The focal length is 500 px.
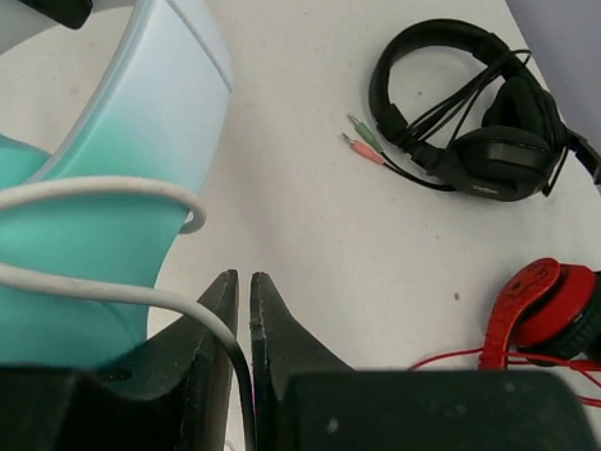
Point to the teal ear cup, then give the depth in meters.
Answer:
[47,327], 0.078 meters

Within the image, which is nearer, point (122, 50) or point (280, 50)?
point (122, 50)

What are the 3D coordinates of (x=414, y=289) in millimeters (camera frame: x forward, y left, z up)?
(448, -100, -56)

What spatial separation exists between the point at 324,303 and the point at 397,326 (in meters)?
0.067

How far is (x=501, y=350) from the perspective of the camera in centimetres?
40.3

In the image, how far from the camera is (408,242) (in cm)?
46.1

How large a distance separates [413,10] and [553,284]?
326mm

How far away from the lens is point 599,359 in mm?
446

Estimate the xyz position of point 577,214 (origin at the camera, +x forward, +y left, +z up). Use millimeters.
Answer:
(534, -285, 12)

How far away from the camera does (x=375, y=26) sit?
0.530 metres

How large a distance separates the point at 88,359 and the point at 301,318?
0.140ft

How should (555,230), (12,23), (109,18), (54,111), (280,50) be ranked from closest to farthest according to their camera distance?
(12,23), (54,111), (109,18), (280,50), (555,230)

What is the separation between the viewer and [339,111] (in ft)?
1.582

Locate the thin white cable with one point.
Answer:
[47,279]

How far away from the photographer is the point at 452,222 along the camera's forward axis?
48.2cm

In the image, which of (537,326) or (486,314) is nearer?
(537,326)

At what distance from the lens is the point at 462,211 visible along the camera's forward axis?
19.29 inches

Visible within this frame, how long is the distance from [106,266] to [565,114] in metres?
0.607

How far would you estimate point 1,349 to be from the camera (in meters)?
0.074
